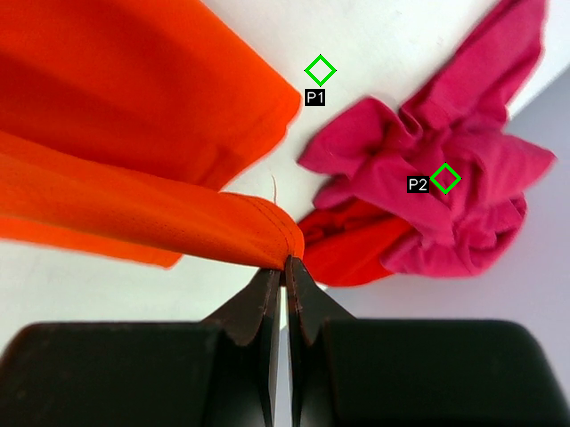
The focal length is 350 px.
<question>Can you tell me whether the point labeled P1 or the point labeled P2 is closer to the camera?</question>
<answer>The point labeled P1</answer>
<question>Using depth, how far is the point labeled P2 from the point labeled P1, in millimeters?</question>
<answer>126 mm</answer>
